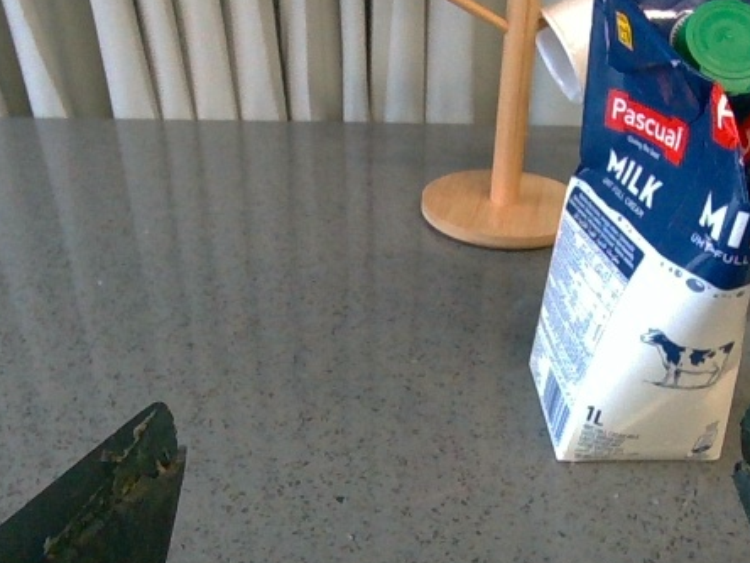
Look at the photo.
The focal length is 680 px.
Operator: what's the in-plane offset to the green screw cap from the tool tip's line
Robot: Translate 105 millimetres right and 25 millimetres up.
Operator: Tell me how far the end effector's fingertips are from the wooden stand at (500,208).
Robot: 418 millimetres.
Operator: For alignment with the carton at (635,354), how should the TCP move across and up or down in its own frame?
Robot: You'd move 87 millimetres right and 87 millimetres down.
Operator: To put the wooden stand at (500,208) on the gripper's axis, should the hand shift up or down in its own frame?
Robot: You'd move down.
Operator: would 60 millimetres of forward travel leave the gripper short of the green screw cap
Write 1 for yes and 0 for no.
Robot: 1
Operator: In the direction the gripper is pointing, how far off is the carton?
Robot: About 130 millimetres.
